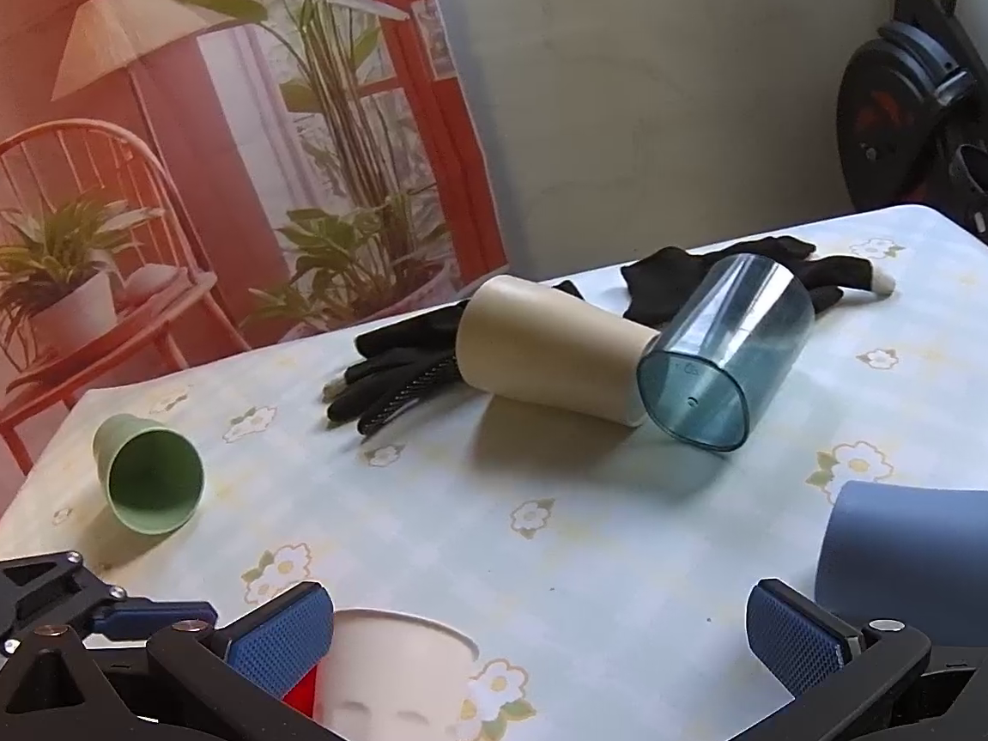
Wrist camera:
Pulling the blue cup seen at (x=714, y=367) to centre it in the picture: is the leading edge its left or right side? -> Left
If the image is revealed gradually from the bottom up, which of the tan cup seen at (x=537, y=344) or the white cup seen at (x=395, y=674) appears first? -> The white cup
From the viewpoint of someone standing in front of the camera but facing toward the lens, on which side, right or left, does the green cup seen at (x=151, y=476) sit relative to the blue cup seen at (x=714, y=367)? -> Right
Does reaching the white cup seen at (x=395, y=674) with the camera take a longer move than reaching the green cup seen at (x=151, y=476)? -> No
